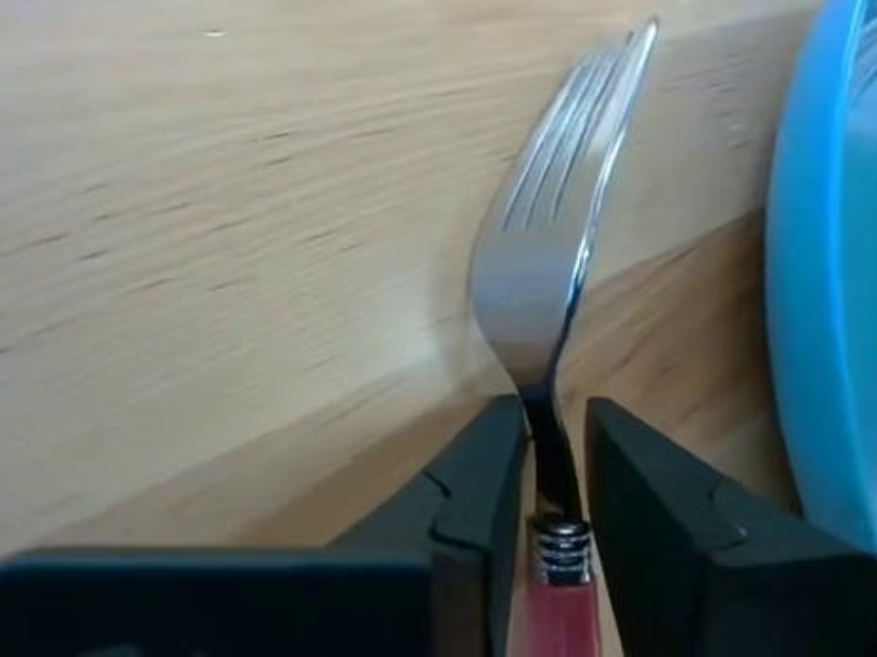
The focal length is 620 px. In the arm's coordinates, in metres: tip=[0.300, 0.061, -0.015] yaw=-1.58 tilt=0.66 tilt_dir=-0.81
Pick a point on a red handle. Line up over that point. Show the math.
Red handle: at (557, 536)
Where the gripper would land: (561, 429)
Error right in the image ~ -0.004 m
Error up in the image ~ -0.017 m
Image right, in the arm's axes = (cos(yaw), sin(yaw)) = (cos(-1.58), sin(-1.58)) = (-0.009, -1.000)
Image up, in the arm's axes = (-sin(yaw), cos(yaw)) = (1.000, -0.009)
Move = error right * image right + error up * image up = -0.004 * (-0.009, -1.000) + (-0.017) * (1.000, -0.009) = (-0.017, 0.004) m
Target = tip + move = (0.300, 0.061) + (-0.017, 0.004) = (0.283, 0.065) m
Length of the move = sqrt((-0.017)**2 + 0.004**2) = 0.017 m
Lined up before the move (within 0.02 m)? 0.017 < 0.02, so yes
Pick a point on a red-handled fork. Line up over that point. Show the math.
Red-handled fork: at (557, 260)
Where the gripper would land: (561, 429)
Error right in the image ~ -0.002 m
Error up in the image ~ 0.030 m
Image right, in the arm's axes = (cos(yaw), sin(yaw)) = (cos(-1.58), sin(-1.58)) = (-0.009, -1.000)
Image up, in the arm's axes = (-sin(yaw), cos(yaw)) = (1.000, -0.009)
Move = error right * image right + error up * image up = -0.002 * (-0.009, -1.000) + 0.030 * (1.000, -0.009) = (0.030, 0.002) m
Target = tip + move = (0.300, 0.061) + (0.030, 0.002) = (0.330, 0.063) m
Length of the move = sqrt(0.030**2 + 0.002**2) = 0.030 m
Lined up before the move (within 0.02 m)? 0.030 >= 0.02, so no
